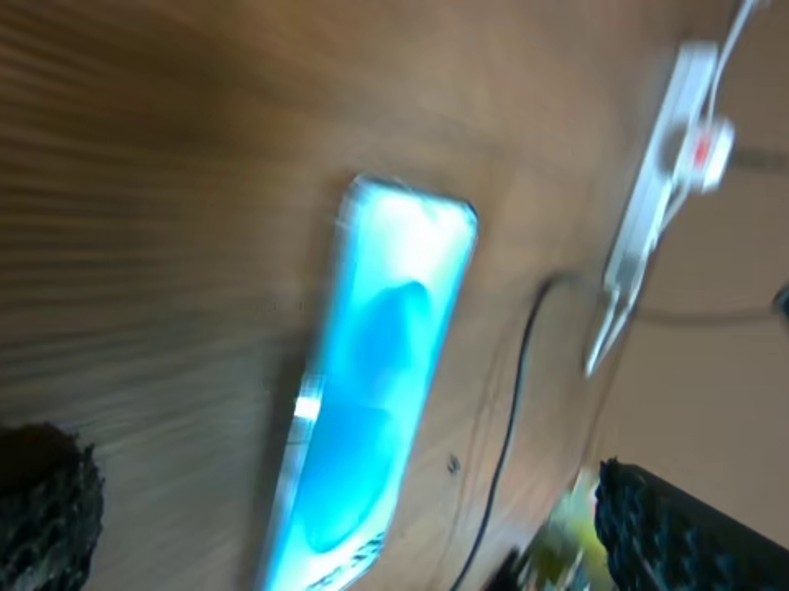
State whether the phone seen at [408, 229] appears left or right of the gripper.
right
In the gripper's camera frame: up or down to point at the phone seen at [408, 229]?
up
What's the approach-axis offset to the phone seen at [408, 229] from the fingertips? Measure in mm. Digits only.
77
